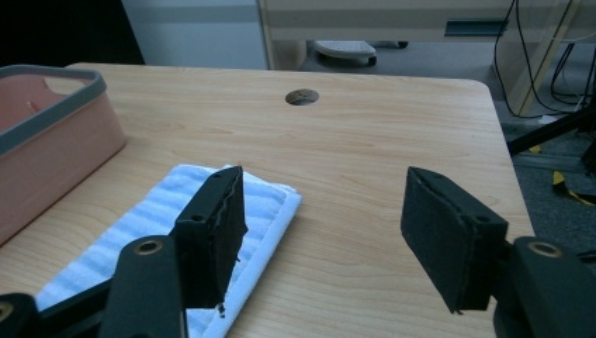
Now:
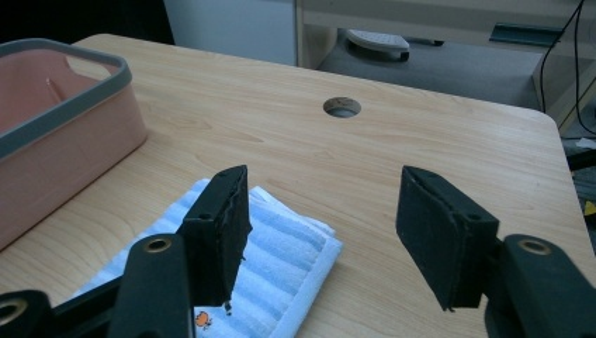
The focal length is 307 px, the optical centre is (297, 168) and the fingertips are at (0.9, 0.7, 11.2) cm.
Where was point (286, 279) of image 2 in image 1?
[254, 229]
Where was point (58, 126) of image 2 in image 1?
[42, 130]
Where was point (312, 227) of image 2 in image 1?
[275, 186]
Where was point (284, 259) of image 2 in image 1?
[252, 215]
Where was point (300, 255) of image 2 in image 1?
[264, 209]
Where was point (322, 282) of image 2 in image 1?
[286, 227]
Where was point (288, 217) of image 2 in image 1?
[254, 182]
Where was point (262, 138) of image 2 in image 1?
[231, 130]
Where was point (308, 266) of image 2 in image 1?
[272, 216]
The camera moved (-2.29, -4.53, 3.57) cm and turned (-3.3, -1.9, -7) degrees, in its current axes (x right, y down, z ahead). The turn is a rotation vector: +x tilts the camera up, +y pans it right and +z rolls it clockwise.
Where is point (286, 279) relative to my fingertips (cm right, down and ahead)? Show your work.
Same point in image 1: (254, 229)
Lens distortion: small
With the camera's turn undone = (254, 229) rotated by (3.3, 1.9, 7) degrees = (259, 206)
Parallax in y = 206 − 279 = -73 px
Pixels from centre = 206 − 168 = 38 px
Depth = (focal length × move down − pixels from centre × move ahead) ÷ parallax = (307 × (-4.53) − 38 × 3.57) ÷ (-73) = (-1390.71 − 135.66) ÷ (-73) = -1526.37 ÷ (-73) = 20.9 cm
Right of the camera = (x − centre x) × depth ÷ focal length = (286 − 297) × 20.9 ÷ 307 = -0.7 cm
Down from the camera = (y − centre y) × depth ÷ focal length = (279 − 168) × 20.9 ÷ 307 = 7.6 cm
Offset = (right, down, depth) − fingertips = (-0.7, 7.6, 20.9) − (0.9, 0.7, 11.2) = (-1.6, 6.9, 9.7) cm
Between the fingers? no
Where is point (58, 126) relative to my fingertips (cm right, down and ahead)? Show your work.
Same point in image 1: (42, 130)
Lens distortion: small
With the camera's turn undone = (42, 130) rotated by (3.3, 1.9, 7) degrees = (63, 83)
Parallax in y = 83 − 126 = -43 px
Pixels from centre = 83 − 168 = -85 px
Depth = (focal length × move down − pixels from centre × move ahead) ÷ parallax = (307 × (-4.53) − (-85) × 3.57) ÷ (-43) = (-1390.71 − (-303.45)) ÷ (-43) = -1087.26 ÷ (-43) = 25.3 cm
Right of the camera ≈ -20.0 cm
Down from the camera ≈ -3.6 cm
Offset = (right, down, depth) − fingertips = (-20.0, -3.6, 25.3) − (0.9, 0.7, 11.2) = (-20.9, -4.3, 14.1) cm
Between the fingers? no
